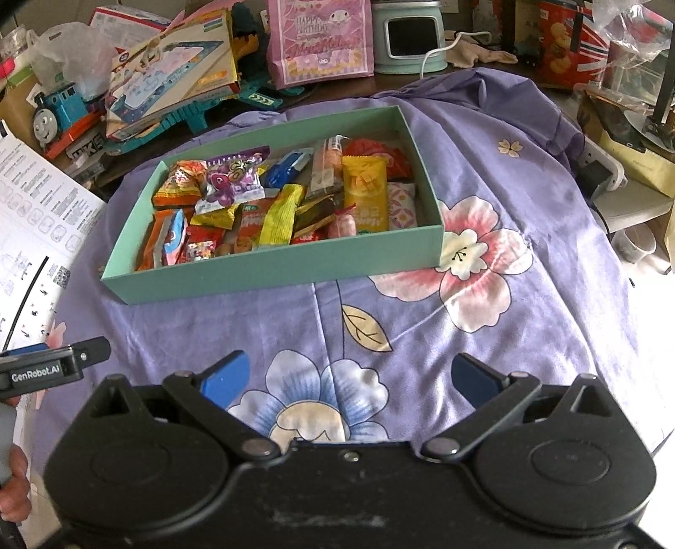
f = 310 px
> Quick sanity check: the pale green appliance at (409, 38) more than 790 millimeters out from the camera?
no
> Estimate the true distance between the pink gift bag at (320, 38) and point (261, 55). Tell me briefly.
190 millimeters
> Relative to the teal box at (270, 270), how far back does the purple grape candy bag at (234, 175) sit? Tell me briefly.
Estimated 69 millimeters.
> From the camera, how far is the yellow packet at (364, 198)? Tell me briefly.
Close to 321 millimeters.
> Report the depth value at the pink gift bag at (320, 38). Tell me briefly.
Roughly 463 millimeters.
> In terms of distance from the camera, by what margin does point (311, 149) exceed point (372, 351)? Answer in a sentence.
Point (311, 149) is farther by 145 millimeters.
